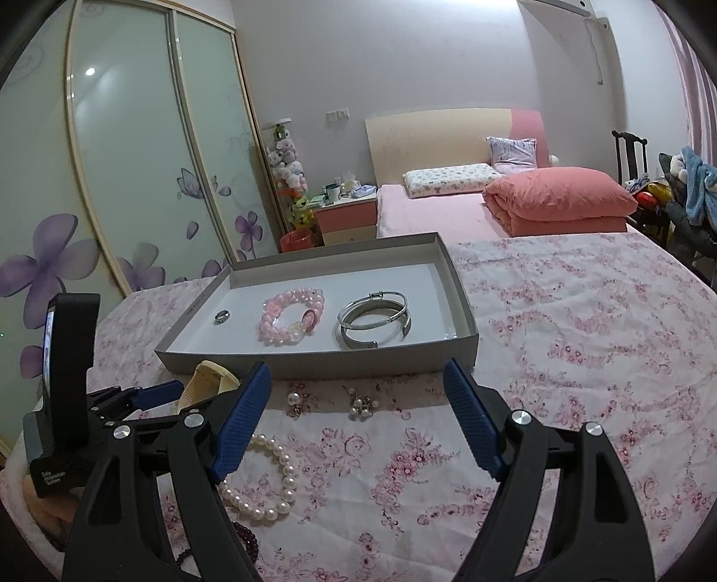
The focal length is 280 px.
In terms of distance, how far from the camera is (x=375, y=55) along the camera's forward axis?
5.038 ft

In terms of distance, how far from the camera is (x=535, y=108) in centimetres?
154.9

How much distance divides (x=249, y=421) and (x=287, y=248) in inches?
79.32

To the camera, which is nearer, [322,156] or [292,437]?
[292,437]

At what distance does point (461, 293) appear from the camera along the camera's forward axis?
0.777 feet

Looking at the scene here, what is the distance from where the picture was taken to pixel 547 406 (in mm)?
150

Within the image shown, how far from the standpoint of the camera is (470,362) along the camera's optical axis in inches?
7.73

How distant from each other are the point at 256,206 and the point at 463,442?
2.09 m

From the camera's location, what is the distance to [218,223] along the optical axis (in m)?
1.47

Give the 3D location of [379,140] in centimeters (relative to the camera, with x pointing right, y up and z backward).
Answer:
(16.3, 113.5, -186.1)

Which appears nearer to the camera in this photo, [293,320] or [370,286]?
[293,320]

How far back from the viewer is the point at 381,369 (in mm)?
207

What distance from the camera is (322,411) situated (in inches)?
7.70

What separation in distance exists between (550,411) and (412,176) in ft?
6.14

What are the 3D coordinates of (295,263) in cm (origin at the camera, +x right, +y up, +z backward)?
(-9.1, 4.1, -39.5)

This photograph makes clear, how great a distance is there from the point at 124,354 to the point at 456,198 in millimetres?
1689

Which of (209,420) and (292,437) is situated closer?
(209,420)

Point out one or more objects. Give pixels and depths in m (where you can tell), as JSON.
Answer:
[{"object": "floral pink cloth", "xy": [560, 358], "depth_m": 0.179}, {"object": "cream watch", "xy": [211, 381], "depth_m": 0.219}, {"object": "pearl bracelet", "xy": [269, 479]}, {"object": "pink bead bracelet", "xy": [290, 320]}, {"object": "grey tray", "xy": [314, 365], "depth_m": 0.212}, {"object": "bed", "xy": [441, 214], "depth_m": 1.348}]
